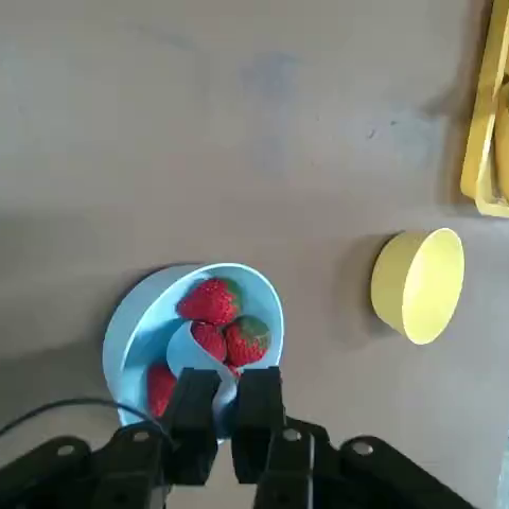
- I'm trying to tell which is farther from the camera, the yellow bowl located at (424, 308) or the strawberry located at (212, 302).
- The yellow bowl
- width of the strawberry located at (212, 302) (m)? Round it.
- About 0.03m
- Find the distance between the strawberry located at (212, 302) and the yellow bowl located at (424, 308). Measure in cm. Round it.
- About 29cm
